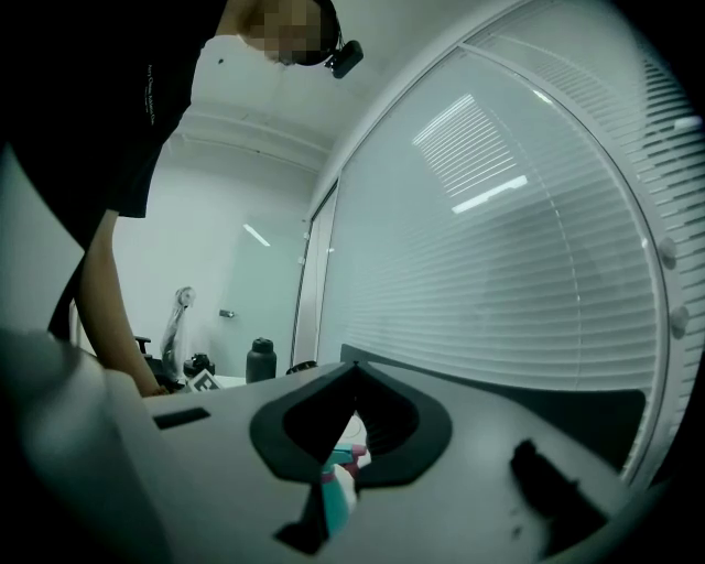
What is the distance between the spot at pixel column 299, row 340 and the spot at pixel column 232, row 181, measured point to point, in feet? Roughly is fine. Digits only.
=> 7
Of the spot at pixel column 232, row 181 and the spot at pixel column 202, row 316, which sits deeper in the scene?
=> spot at pixel column 232, row 181
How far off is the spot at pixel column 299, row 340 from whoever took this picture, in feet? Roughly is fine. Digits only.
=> 5
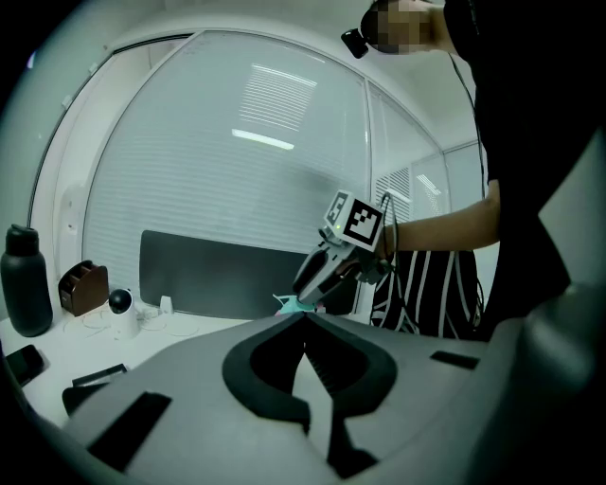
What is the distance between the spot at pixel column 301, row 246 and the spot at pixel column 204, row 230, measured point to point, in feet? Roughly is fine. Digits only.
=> 1
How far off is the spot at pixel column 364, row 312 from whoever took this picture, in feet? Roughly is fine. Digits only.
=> 2
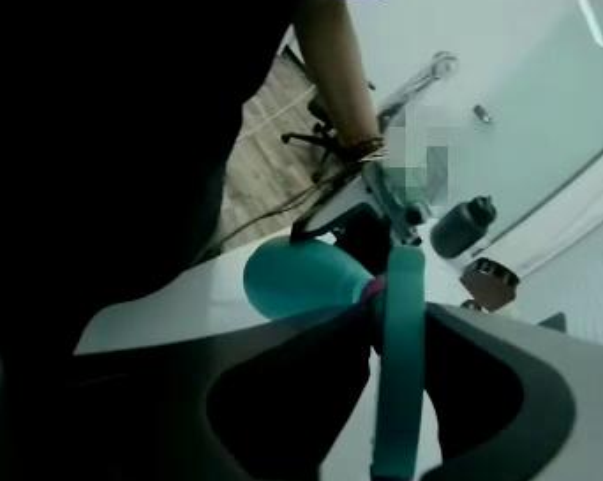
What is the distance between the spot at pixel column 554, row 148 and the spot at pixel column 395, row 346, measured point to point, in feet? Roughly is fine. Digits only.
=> 6
